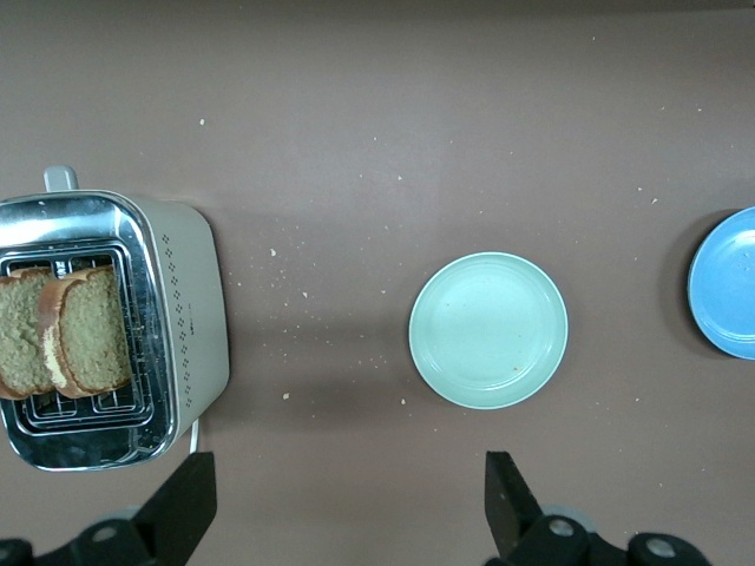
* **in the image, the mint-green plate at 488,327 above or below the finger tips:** above
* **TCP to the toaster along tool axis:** 22.3 centimeters
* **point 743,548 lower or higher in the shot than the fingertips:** lower
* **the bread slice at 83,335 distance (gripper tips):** 30.8 centimeters
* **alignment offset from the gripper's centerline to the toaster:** 25.4 centimeters to the left; 9.2 centimeters up
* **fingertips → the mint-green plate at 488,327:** 44.3 centimeters
